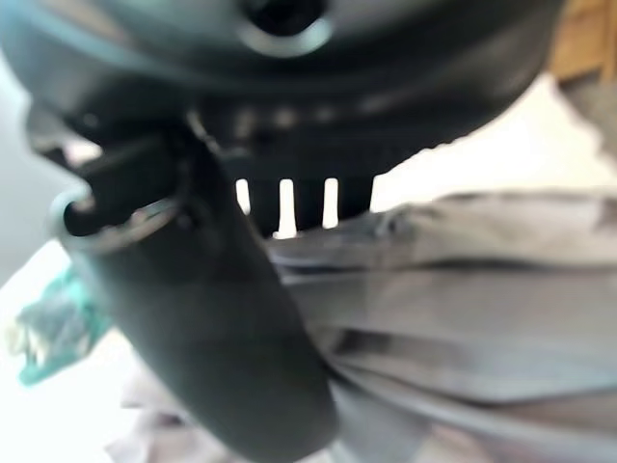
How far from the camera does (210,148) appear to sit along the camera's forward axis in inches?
2.40

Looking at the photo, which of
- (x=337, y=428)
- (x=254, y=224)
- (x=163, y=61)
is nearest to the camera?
(x=163, y=61)

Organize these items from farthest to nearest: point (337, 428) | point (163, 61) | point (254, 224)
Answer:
point (254, 224) → point (337, 428) → point (163, 61)

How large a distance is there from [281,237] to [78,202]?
0.082m

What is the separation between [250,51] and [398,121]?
0.103 feet

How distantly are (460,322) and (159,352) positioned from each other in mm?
104

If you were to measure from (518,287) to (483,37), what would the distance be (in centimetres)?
10.8

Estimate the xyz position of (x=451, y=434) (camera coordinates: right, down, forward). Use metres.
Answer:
(0.049, 0.066, 0.099)

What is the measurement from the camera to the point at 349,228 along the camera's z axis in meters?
0.132

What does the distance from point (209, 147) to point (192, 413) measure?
6.3 centimetres

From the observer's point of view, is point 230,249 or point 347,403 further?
point 347,403

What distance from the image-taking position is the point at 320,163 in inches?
2.77

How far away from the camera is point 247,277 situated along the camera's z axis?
6.6 cm

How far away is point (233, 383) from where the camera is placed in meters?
0.069

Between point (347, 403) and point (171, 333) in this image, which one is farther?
point (347, 403)

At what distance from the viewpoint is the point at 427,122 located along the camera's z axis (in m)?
0.061

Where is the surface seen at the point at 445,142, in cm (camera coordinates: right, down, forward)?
(3.1, -2.2, 6.5)

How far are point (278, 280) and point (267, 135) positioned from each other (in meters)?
0.035

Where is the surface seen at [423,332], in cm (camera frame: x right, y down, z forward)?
(4.4, 3.5, 11.2)

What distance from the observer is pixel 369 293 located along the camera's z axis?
11.6 cm

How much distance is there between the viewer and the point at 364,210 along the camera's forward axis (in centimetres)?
12.4

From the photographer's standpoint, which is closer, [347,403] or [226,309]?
[226,309]

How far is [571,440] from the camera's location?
0.310 feet
